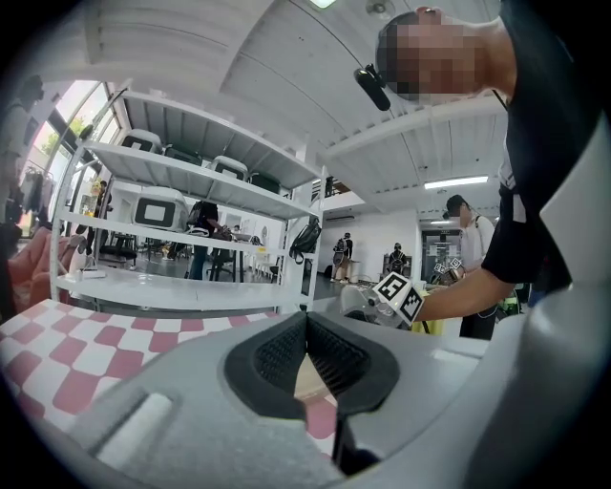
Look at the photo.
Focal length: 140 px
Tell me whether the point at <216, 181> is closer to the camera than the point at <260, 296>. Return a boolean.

True

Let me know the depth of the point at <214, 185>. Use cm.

95.0 centimetres.

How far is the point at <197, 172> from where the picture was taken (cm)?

72.2 centimetres.

